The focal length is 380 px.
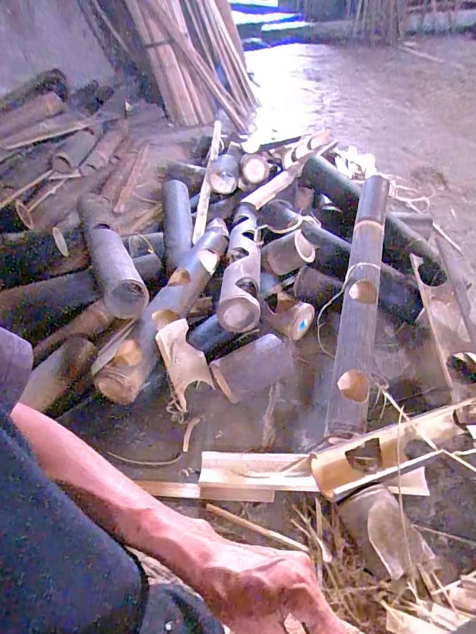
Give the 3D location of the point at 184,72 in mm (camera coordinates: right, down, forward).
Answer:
(-257, -1175, 1842)

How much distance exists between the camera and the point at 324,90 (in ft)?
7.422

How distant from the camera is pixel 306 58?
231.9 cm

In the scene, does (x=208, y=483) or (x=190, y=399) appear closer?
(x=208, y=483)

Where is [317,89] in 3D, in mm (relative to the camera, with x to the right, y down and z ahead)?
(475, -1354, 2273)

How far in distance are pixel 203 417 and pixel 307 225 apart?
1.580ft

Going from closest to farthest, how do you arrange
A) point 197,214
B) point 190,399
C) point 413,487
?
point 413,487, point 190,399, point 197,214

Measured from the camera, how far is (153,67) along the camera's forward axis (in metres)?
1.760

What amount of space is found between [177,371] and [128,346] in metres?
0.096

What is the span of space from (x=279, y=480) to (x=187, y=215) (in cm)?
74.0

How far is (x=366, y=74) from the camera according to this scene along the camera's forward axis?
7.831ft

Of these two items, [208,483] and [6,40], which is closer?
[208,483]

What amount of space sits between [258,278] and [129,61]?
1760mm

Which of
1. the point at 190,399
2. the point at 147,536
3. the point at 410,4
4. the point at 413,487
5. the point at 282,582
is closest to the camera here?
the point at 282,582

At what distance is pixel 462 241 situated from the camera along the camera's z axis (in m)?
1.104

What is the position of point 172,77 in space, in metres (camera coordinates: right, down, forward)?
(-0.305, -1.121, 1.793)

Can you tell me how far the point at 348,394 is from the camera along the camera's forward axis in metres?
0.677

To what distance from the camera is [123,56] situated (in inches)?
79.52

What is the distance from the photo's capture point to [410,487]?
571mm

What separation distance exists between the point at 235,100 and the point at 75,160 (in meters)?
0.887

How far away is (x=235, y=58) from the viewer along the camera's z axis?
1892 mm

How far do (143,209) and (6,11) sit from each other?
0.844 meters

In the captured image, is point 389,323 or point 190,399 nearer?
point 190,399
